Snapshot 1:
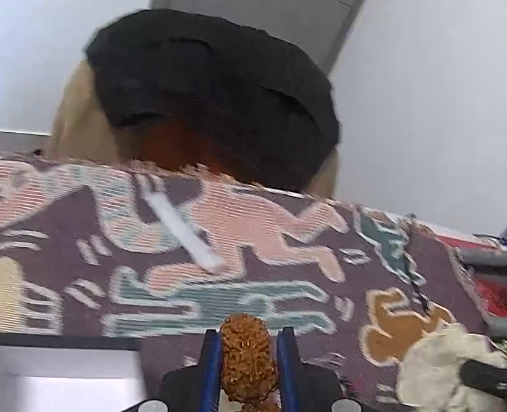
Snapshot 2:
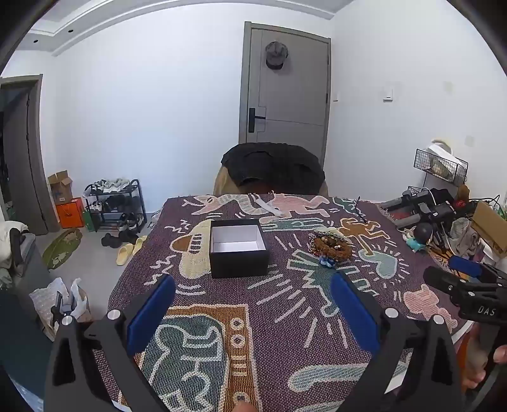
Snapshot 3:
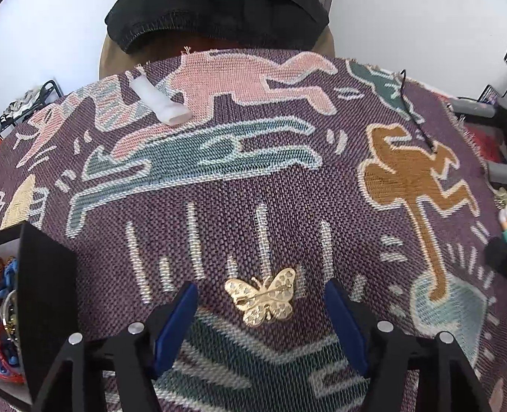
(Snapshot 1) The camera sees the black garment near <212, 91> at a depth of 0.60m.
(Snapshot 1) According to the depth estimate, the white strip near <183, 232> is 0.40m from the camera.
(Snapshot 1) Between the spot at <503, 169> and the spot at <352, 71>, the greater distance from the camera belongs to the spot at <352, 71>.
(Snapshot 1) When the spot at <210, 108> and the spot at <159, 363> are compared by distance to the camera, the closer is the spot at <159, 363>.
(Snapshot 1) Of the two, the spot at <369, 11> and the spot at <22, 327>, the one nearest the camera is the spot at <22, 327>.
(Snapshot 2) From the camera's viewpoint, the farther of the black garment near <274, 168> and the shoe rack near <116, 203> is the shoe rack.
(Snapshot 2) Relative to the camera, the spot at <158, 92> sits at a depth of 1.37m.
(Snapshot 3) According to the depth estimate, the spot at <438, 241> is 0.15m from the camera.
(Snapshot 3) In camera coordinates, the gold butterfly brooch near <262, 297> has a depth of 0.13m.
